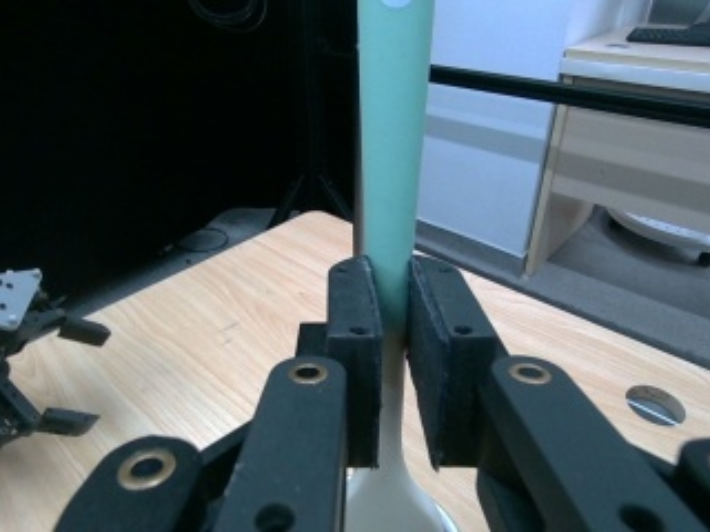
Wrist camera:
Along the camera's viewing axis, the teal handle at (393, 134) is 3.3 inches out.
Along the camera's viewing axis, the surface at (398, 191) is 3.5 inches out.
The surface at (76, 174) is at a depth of 54.8 inches.
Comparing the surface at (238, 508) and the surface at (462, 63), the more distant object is the surface at (462, 63).
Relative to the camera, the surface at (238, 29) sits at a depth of 64.6 inches.
